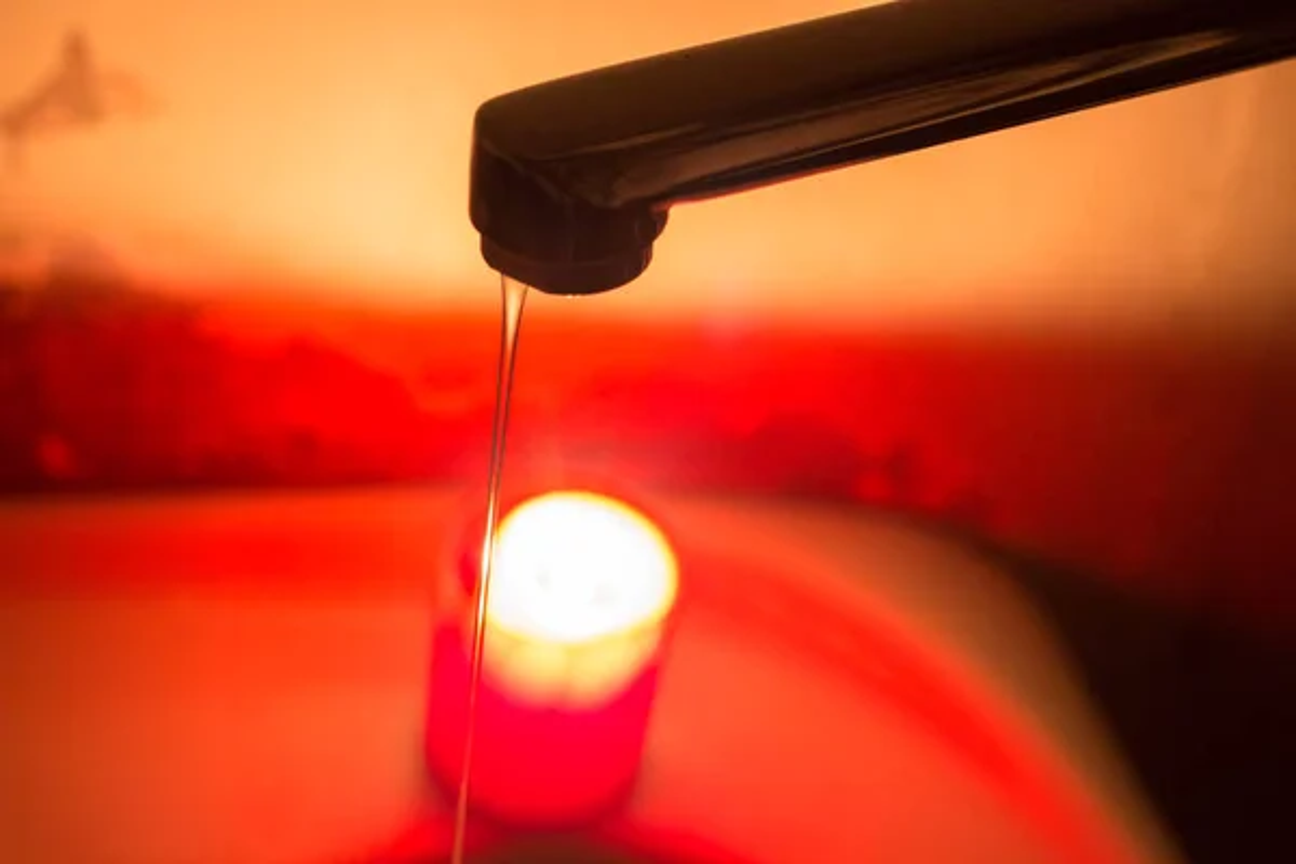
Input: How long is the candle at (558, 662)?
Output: Estimated 7.5 centimetres.
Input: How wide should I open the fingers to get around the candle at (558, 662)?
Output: roughly 4.9 centimetres
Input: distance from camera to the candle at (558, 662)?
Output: The camera is 49.8 centimetres from the candle at (558, 662).
